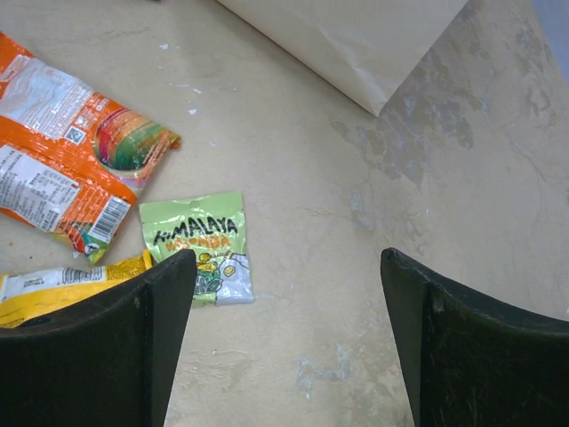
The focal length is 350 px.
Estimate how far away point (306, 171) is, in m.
0.35
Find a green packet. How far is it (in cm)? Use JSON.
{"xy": [206, 224], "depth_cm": 31.4}
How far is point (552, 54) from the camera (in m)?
0.46
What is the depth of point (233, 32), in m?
0.36
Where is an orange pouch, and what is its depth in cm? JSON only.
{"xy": [80, 155], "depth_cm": 27.0}
